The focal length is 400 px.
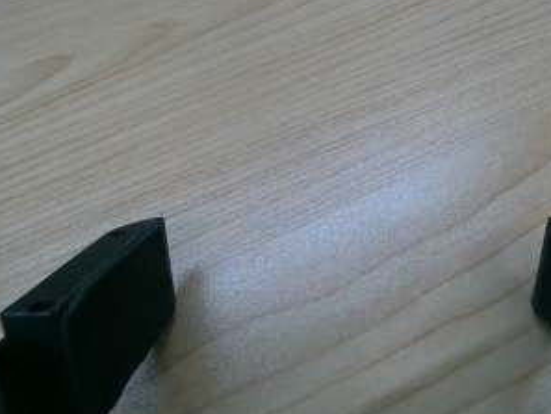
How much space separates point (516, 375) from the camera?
0.086 meters

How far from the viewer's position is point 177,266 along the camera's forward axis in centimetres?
10.5

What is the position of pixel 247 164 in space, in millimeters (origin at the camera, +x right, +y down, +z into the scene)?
(-8, -12, 118)

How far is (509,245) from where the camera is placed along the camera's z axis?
0.100 metres

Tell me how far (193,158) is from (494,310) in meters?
0.091

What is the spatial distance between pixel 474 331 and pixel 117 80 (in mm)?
130

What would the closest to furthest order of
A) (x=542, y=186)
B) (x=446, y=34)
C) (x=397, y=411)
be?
(x=397, y=411) < (x=542, y=186) < (x=446, y=34)

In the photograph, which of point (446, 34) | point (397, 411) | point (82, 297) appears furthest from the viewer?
point (446, 34)

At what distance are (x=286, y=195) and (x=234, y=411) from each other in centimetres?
5.5

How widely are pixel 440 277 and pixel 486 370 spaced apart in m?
0.023

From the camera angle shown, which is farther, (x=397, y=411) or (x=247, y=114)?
(x=247, y=114)

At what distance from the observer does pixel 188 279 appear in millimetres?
103

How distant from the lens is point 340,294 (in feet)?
0.322

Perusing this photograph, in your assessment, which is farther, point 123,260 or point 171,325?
point 171,325

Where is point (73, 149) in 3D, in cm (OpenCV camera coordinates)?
(-5.9, -1.7, 12.5)

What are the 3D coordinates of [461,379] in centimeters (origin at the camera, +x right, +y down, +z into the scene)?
(4.2, 3.9, 8.6)

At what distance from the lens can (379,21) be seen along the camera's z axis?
0.468ft

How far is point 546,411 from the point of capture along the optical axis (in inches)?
3.22

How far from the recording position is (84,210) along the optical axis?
0.115m

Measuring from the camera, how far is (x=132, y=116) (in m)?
0.130

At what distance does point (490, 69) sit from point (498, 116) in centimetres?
2.0

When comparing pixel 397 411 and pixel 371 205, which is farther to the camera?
pixel 371 205
